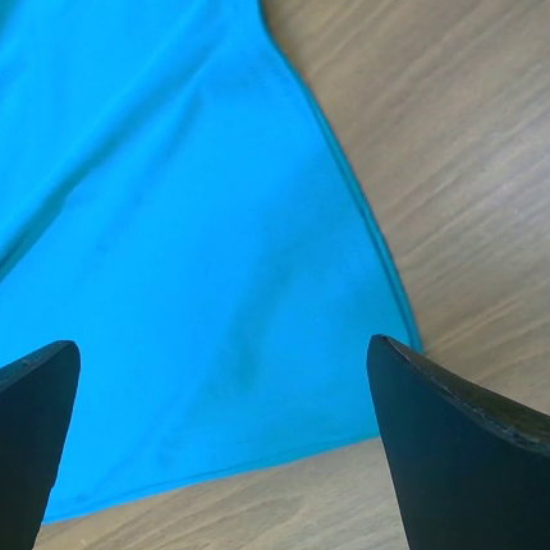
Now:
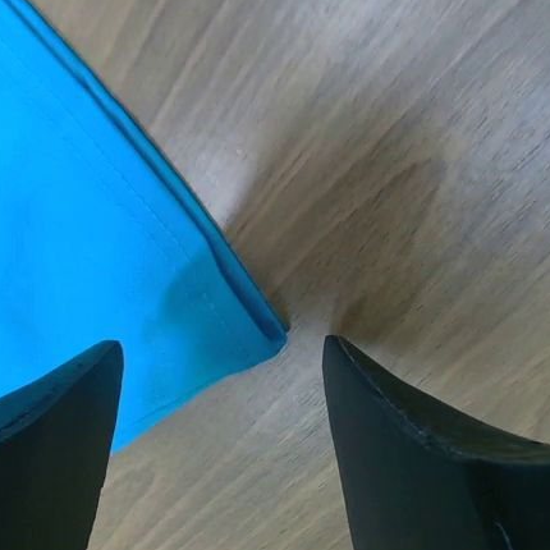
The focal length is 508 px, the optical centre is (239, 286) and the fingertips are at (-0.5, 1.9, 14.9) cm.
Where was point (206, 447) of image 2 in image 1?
[353, 498]
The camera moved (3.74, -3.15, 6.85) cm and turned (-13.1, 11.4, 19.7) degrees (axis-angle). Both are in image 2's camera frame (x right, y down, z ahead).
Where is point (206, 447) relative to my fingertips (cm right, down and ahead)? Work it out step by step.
Same point in image 1: (353, 498)
Lens distortion: small
Corrected for the turn = (353, 498) rotated by (13.1, -11.4, -19.7) degrees = (288, 340)
Parallax in y = 340 − 447 = -107 px
Pixels from centre = 340 − 286 = 54 px
Depth = (focal length × move down − pixels from centre × move ahead) ÷ parallax = (508 × (-3.15) − 54 × 6.85) ÷ (-107) = (-1600.2 − 369.9) ÷ (-107) = -1970.1 ÷ (-107) = 18.4 cm
Right of the camera = (x − centre x) × depth ÷ focal length = (206 − 239) × 18.4 ÷ 508 = -1.2 cm
Down from the camera = (y − centre y) × depth ÷ focal length = (447 − 286) × 18.4 ÷ 508 = 5.8 cm
From the fingertips = (right, down, depth) − fingertips = (-1.2, 5.8, 18.4) − (-0.5, 1.9, 14.9) = (-0.7, 3.9, 3.5) cm
Between the fingers? no
